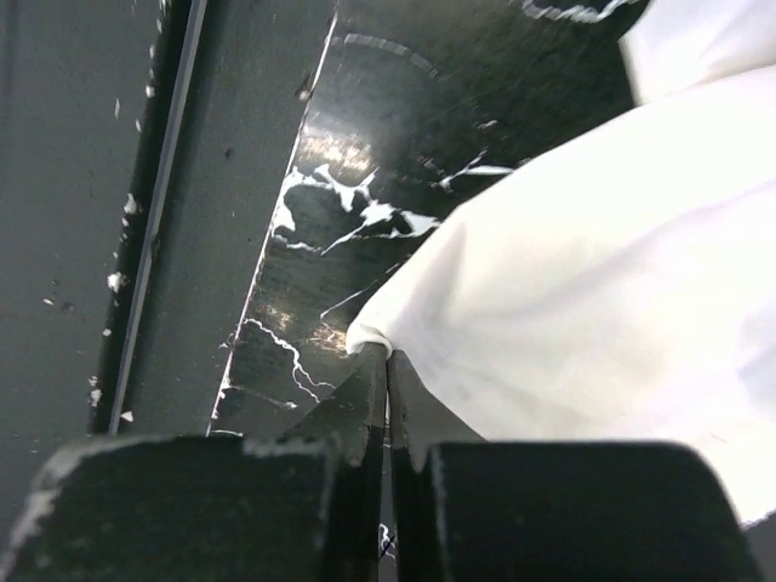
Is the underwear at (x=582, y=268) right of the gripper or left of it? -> Looks like right.
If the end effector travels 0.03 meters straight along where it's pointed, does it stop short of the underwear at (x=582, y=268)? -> Nope.
